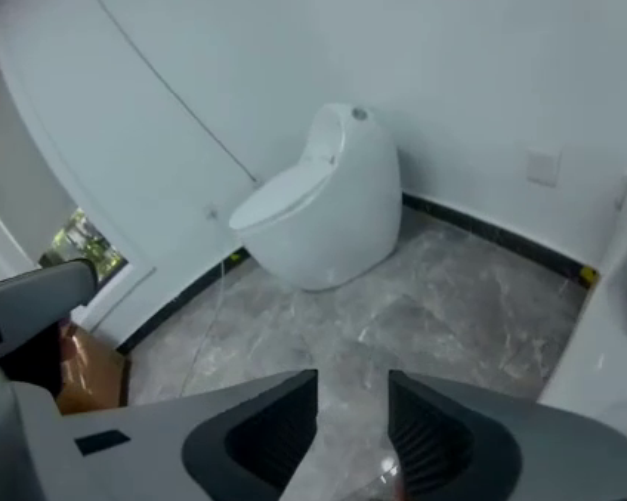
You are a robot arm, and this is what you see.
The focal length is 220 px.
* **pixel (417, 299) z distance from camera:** 0.695m
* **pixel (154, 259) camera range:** 1.310m
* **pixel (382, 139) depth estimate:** 0.647m
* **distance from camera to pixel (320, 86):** 1.110m
